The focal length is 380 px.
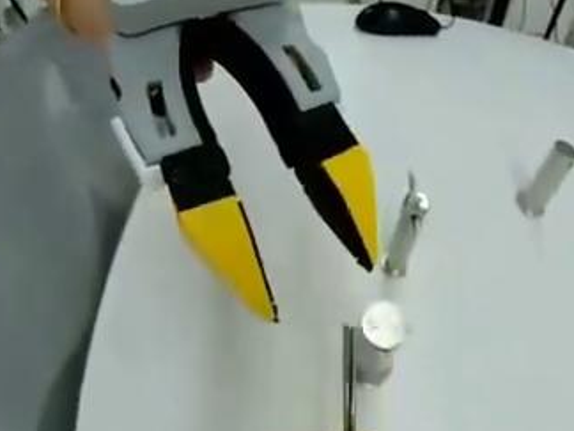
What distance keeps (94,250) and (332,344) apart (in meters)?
0.194

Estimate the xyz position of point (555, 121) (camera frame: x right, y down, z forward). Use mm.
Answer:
(280, -115, 321)

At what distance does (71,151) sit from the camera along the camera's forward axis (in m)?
0.254

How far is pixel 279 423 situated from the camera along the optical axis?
17.3 cm

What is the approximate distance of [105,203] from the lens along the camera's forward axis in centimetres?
27.7

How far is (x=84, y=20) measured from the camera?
16.4 cm

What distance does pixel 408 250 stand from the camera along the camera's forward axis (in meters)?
0.200

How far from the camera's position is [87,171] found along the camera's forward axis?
10.46 inches

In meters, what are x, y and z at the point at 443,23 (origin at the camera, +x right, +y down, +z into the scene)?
(0.210, -0.285, 0.457)

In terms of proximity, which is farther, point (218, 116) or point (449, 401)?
point (218, 116)

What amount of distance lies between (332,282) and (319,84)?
119 millimetres

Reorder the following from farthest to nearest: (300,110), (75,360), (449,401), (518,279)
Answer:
(75,360), (518,279), (449,401), (300,110)

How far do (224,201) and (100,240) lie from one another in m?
0.191

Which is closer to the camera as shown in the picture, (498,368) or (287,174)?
(498,368)

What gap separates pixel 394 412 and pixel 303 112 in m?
0.153

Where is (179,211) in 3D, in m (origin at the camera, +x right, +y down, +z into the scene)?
(-0.037, -0.002, 0.125)

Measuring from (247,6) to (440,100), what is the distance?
0.250m

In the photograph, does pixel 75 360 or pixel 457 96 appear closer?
pixel 75 360

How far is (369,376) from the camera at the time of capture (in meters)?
0.175

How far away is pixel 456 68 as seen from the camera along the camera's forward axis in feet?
1.233

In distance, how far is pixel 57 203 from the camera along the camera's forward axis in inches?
9.53

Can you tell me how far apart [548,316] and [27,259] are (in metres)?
0.355

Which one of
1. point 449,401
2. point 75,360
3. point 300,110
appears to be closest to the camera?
point 300,110
